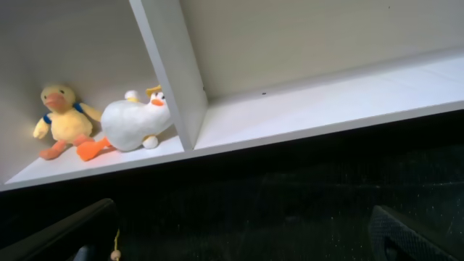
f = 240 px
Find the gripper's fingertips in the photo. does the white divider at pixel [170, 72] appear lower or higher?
higher
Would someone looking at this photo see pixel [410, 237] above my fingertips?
no
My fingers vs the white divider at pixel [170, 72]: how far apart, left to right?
0.077 m left
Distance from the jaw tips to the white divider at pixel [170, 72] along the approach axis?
approximately 0.213 m
